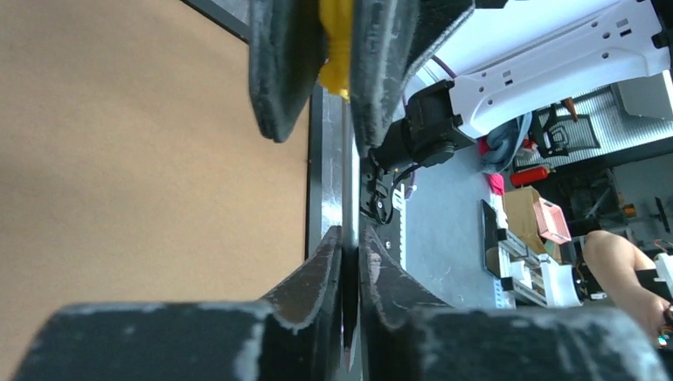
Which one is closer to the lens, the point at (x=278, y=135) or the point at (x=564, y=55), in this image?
The point at (x=278, y=135)
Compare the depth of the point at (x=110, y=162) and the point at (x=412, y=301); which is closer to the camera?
The point at (x=412, y=301)
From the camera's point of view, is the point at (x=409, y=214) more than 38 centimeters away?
Yes
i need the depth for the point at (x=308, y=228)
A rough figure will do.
39 centimeters
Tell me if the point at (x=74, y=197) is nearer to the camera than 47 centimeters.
Yes
